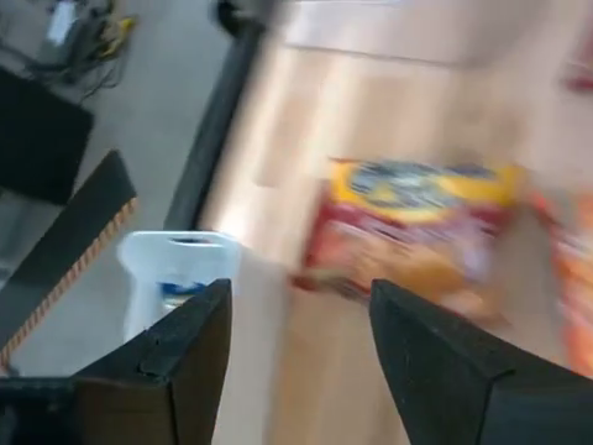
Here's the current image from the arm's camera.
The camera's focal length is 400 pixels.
**Which side of the image is free of the dark red packet near (x=423, y=229), right or left?**
left

**Would it be wrong to say the part of the white bin near (x=177, y=265) is in the right half of the picture?**
yes

**Which direction, left or right, do you sweep the dark red packet near (x=423, y=229) to get it farther from the gripper, as the camera sees it?**
right

**Should the camera pan left to bring the white bin near (x=177, y=265) to the centre of the shot?**
yes

